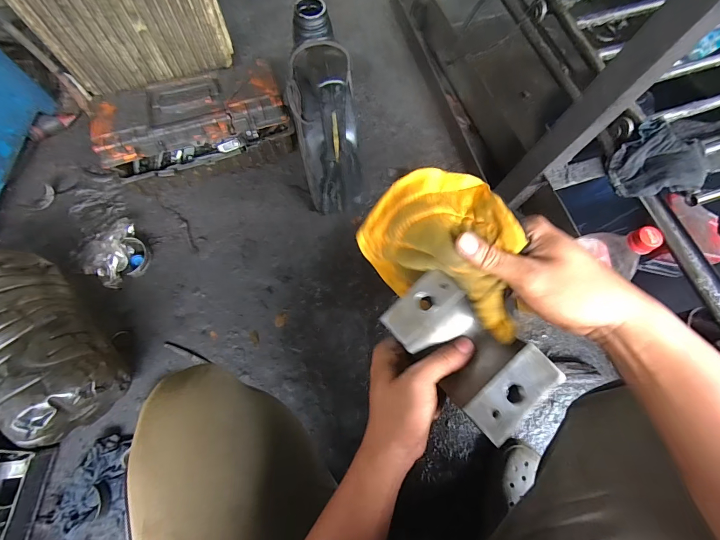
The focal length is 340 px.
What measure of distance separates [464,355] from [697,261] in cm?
53.7

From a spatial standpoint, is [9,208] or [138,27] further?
[9,208]

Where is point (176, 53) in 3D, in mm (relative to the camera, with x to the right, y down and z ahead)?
(-401, -474, 743)

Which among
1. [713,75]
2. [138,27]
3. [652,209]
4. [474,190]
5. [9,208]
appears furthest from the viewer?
[713,75]

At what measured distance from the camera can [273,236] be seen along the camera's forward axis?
2.469 feet

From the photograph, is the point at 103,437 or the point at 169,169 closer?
the point at 103,437

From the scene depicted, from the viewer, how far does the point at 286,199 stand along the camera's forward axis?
30.80 inches

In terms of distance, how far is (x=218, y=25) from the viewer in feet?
2.41

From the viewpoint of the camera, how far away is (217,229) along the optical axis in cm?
75.6

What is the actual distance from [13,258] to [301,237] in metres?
0.51

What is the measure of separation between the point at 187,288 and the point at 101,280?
0.16 meters

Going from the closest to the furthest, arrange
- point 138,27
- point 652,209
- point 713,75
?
point 652,209
point 138,27
point 713,75

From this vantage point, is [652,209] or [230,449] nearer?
[230,449]

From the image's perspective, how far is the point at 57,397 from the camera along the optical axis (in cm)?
49.8

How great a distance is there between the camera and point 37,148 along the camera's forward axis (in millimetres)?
797

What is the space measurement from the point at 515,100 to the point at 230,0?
78.1 centimetres

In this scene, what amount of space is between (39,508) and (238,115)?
77.1 centimetres

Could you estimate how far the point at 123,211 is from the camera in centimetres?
75.6

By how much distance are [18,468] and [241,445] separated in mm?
581

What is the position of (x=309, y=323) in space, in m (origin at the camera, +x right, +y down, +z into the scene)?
(-0.103, 0.109, 0.696)

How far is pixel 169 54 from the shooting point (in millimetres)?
741

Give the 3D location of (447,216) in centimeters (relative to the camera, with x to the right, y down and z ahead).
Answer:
(7.1, -4.3, 27.3)

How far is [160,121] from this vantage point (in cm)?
65.7
